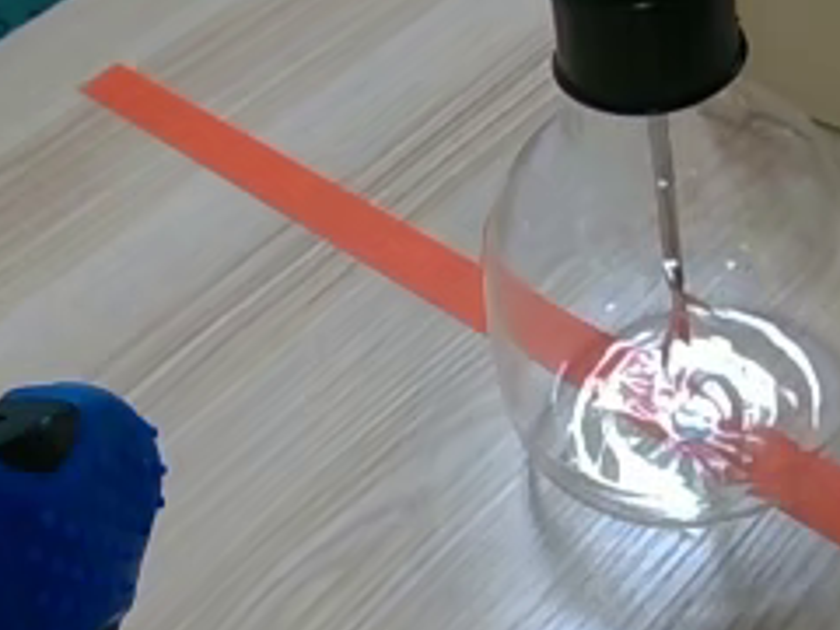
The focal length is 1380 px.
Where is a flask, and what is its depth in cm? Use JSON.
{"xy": [666, 264], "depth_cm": 29.7}
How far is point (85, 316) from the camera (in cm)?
43.2
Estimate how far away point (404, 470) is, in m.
0.372
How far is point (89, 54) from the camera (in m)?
0.531
